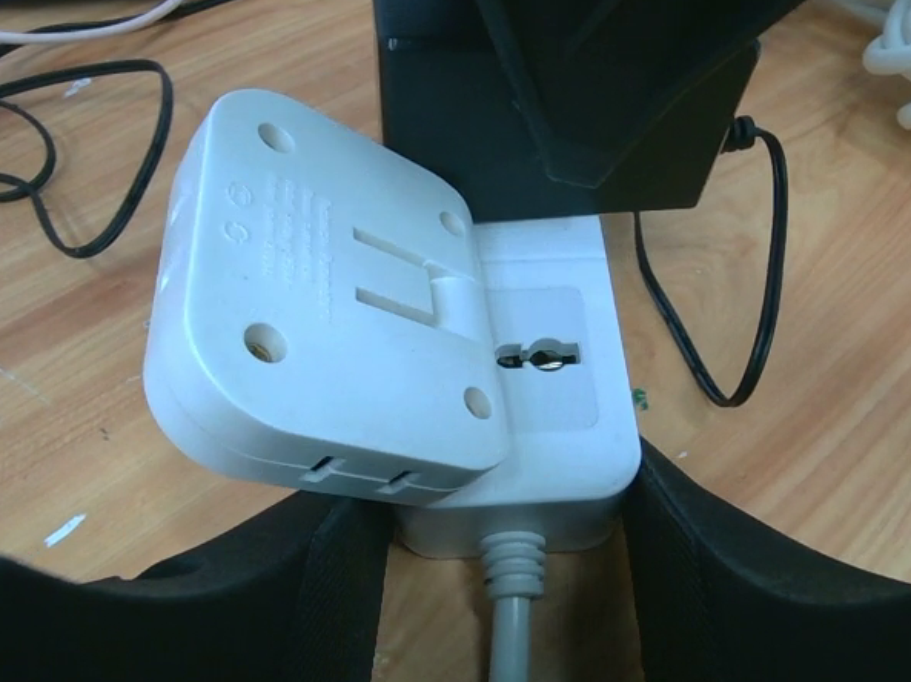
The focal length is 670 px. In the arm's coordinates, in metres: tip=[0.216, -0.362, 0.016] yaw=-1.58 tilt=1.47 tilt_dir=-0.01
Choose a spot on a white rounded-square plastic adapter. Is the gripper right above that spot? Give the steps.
White rounded-square plastic adapter: at (317, 289)
Where the gripper would land: (515, 447)
Gap right in the picture ≈ -0.032 m
Gap up in the picture ≈ -0.005 m (measured in the arm's xy plane; from this camera angle, the point appears above the landing spot)
Picture right, in the arm's axes = (cos(yaw), sin(yaw)) = (cos(-1.58), sin(-1.58)) = (-0.009, -1.000)
Picture up, in the arm's axes = (-sin(yaw), cos(yaw)) = (1.000, -0.009)
Move = gap right × picture right + gap up × picture up = -0.032 × (-0.009, -1.000) + (-0.005) × (1.000, -0.009) = (-0.005, 0.032) m
Target = tip + move = (0.216, -0.362) + (-0.005, 0.032) = (0.211, -0.330) m
Length of the move = √((-0.005)² + 0.032²) = 0.032 m
Lined up (within 0.02 m)? 0.032 ≥ 0.02, so no
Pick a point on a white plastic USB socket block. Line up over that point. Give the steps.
White plastic USB socket block: at (552, 427)
Where the gripper would land: (515, 447)
Gap right in the picture ≈ 0.006 m
Gap up in the picture ≈ -0.010 m (measured in the arm's xy plane; from this camera angle, the point appears above the landing spot)
Picture right, in the arm's axes = (cos(yaw), sin(yaw)) = (cos(-1.58), sin(-1.58)) = (-0.009, -1.000)
Picture up, in the arm's axes = (-sin(yaw), cos(yaw)) = (1.000, -0.009)
Move = gap right × picture right + gap up × picture up = 0.006 × (-0.009, -1.000) + (-0.010) × (1.000, -0.009) = (-0.010, -0.006) m
Target = tip + move = (0.216, -0.362) + (-0.010, -0.006) = (0.206, -0.368) m
Length of the move = √((-0.010)² + (-0.006)²) = 0.012 m
Lined up to begin with (within 0.02 m)? 0.012 < 0.02, so yes
